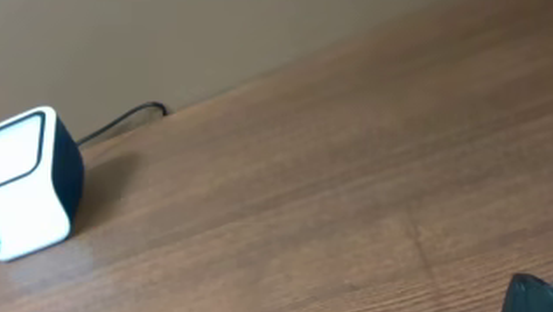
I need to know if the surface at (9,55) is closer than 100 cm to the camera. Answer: Yes.
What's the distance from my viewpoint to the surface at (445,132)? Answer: 43 cm.
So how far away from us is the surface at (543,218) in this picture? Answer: 34 cm.
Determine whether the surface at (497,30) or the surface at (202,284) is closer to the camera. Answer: The surface at (202,284).
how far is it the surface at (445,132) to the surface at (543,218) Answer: 11 cm.
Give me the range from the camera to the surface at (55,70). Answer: 60 cm.
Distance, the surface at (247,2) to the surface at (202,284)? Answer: 32 cm.
